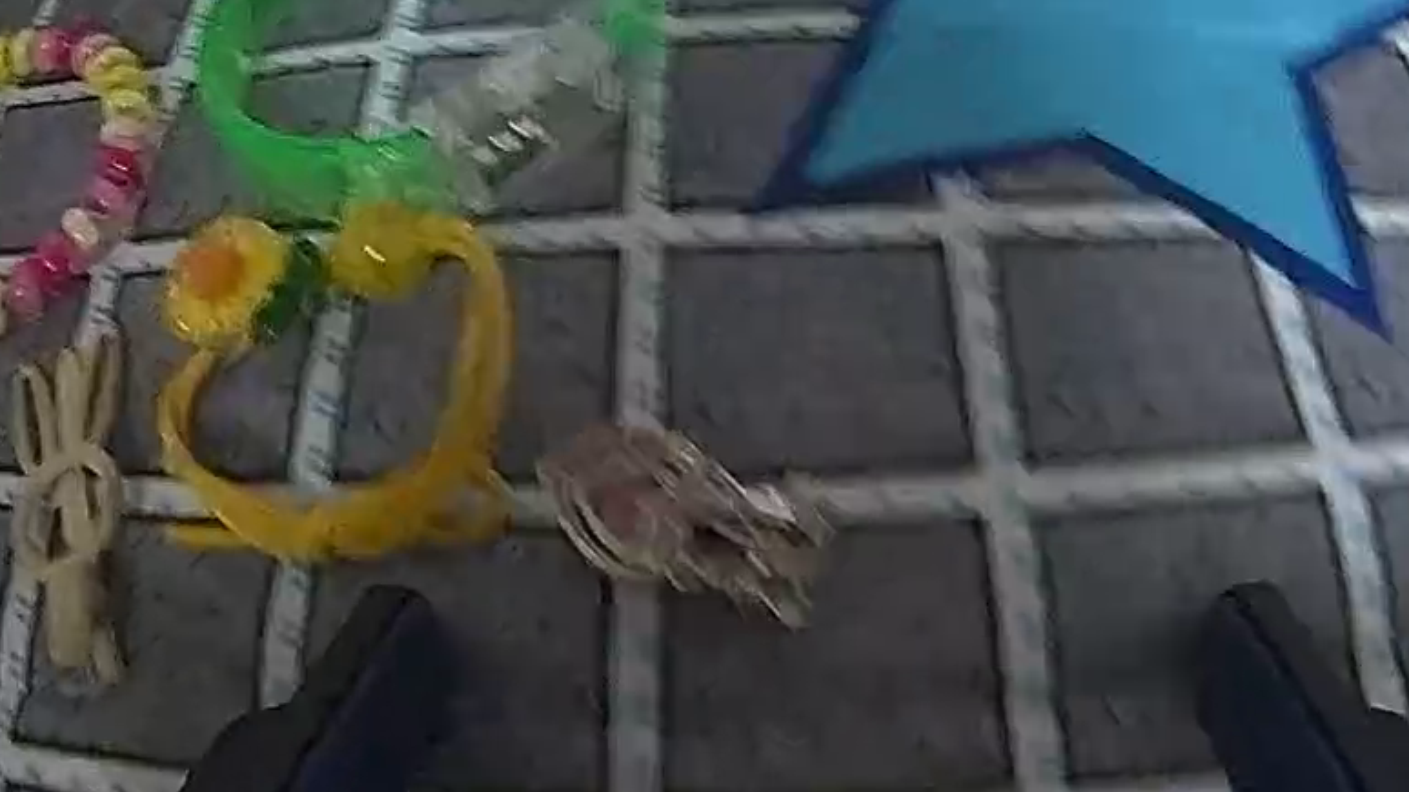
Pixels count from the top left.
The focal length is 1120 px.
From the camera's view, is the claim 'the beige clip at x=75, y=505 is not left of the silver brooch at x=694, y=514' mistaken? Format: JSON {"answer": "yes"}
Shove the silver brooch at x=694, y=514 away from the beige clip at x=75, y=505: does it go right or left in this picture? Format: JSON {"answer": "right"}
